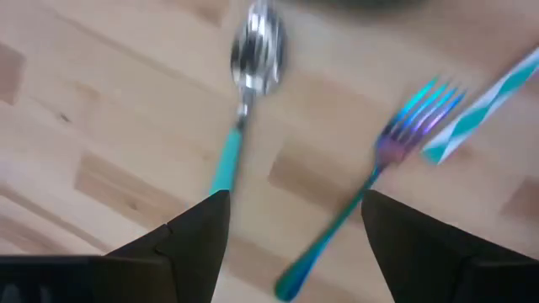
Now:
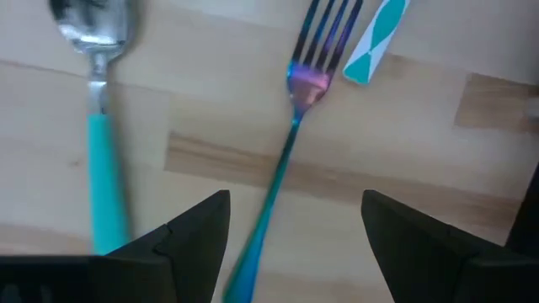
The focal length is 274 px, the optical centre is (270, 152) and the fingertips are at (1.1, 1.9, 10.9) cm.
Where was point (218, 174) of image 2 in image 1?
[305, 194]
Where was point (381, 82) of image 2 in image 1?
[448, 166]
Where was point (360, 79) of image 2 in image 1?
[432, 160]
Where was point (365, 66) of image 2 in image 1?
[441, 151]
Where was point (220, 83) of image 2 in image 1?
[325, 132]
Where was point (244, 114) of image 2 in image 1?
[337, 158]
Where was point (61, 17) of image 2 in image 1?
[236, 61]
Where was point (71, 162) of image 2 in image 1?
[203, 156]
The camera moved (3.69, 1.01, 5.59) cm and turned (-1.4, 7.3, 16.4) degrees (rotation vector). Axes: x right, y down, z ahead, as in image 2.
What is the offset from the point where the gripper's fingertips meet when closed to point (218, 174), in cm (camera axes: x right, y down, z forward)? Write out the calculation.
Same point in image 1: (305, 194)
Lens distortion: small
Without the rotation = (305, 194) rotated by (1.4, -7.3, -16.4) degrees = (280, 180)
Parallax in x = 280 − 218 = 62 px
Pixels from centre = 280 − 270 = 10 px
Depth = (focal length × move right − pixels from centre × move ahead) / parallax = (274 × 3.69 − 10 × 5.59) / 62 = (1011.06 − 55.9) / 62 = 955.16 / 62 = 15.4 cm
Right of the camera = (x − centre x) × depth / focal length = (218 − 270) × 15.4 / 274 = -2.9 cm
Down from the camera = (y − centre y) × depth / focal length = (174 − 152) × 15.4 / 274 = 1.2 cm
Offset = (right, down, depth) − fingertips = (-2.9, 1.2, 15.4) − (1.1, 1.9, 10.9) = (-4.0, -0.7, 4.5) cm
Between the fingers? no
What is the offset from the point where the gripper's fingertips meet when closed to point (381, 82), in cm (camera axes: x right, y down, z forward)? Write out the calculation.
Same point in image 1: (448, 166)
Lens distortion: small
Without the rotation = (448, 166) rotated by (1.4, -7.3, -16.4) degrees = (399, 116)
Parallax in y = 116 − 82 = 34 px
Pixels from centre = 116 − 152 = -36 px
Depth = (focal length × move down − pixels from centre × move ahead) / parallax = (274 × 1.01 − (-36) × 5.59) / 34 = (276.74 − (-201.24)) / 34 = 477.98 / 34 = 14.1 cm
Right of the camera = (x − centre x) × depth / focal length = (381 − 270) × 14.1 / 274 = 5.7 cm
Down from the camera = (y − centre y) × depth / focal length = (82 − 152) × 14.1 / 274 = -3.6 cm
Offset = (right, down, depth) − fingertips = (5.7, -3.6, 14.1) − (1.1, 1.9, 10.9) = (4.6, -5.5, 3.2) cm
Between the fingers? no
